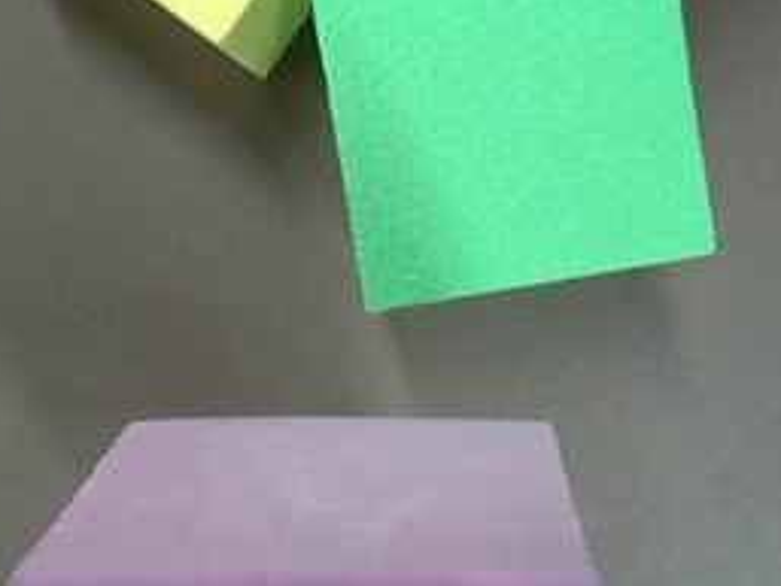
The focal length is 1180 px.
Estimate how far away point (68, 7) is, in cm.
25.2
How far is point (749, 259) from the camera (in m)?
0.258
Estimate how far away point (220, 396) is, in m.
0.261
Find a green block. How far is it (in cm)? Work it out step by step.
Position in the image: (505, 53)
Edges: (337, 132), (687, 72)
Size in pixels = √((687 − 337)² + (132 − 72)²) = 355 px
Real size ≈ 5.8 cm
Depth = focal length × real size ÷ size in pixels = 1180 × 5.8 ÷ 355 = 19.3 cm
